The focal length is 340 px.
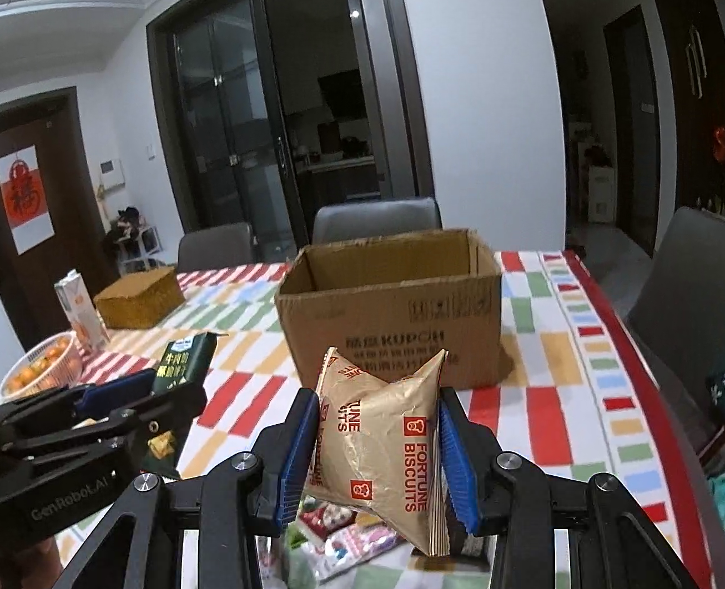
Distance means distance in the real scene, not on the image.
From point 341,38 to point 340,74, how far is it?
1.405 feet

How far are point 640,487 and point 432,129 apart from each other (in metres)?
1.422

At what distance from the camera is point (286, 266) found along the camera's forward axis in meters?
0.883

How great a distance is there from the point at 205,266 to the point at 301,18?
3.440 meters

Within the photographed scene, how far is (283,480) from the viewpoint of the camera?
0.073m

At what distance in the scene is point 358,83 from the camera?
3123 millimetres

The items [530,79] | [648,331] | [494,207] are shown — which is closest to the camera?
[648,331]

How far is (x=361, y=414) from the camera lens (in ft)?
0.361

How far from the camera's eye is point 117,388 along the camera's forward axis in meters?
0.150

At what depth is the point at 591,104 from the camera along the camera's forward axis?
8.554 feet

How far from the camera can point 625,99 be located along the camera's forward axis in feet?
7.029

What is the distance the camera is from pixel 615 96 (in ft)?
7.225

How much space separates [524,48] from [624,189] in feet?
8.058

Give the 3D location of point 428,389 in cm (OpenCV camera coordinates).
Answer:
(2.2, 3.2, 11.0)

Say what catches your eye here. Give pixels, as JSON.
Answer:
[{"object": "carton", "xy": [79, 311]}]

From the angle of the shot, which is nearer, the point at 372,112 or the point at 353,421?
the point at 353,421

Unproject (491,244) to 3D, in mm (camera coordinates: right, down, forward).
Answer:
(582, -230, 1472)

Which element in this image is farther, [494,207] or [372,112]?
[372,112]
